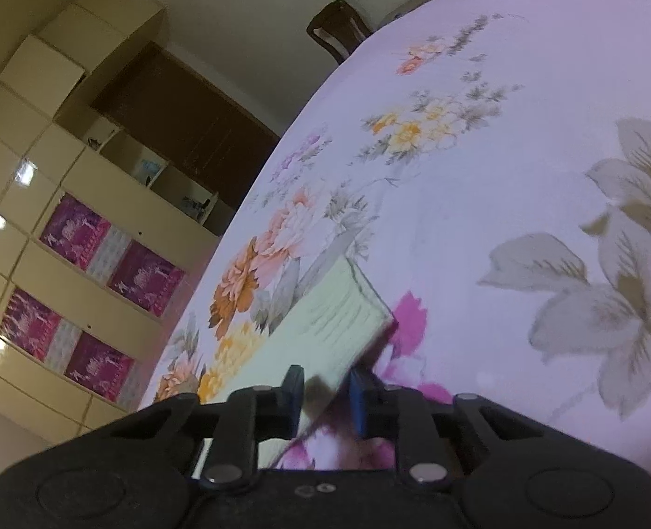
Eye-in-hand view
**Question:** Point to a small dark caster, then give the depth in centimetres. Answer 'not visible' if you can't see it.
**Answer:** not visible

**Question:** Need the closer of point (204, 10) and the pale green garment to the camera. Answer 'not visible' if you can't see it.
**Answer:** pale green garment

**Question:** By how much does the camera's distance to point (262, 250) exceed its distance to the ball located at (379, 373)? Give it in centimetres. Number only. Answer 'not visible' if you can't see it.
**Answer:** not visible

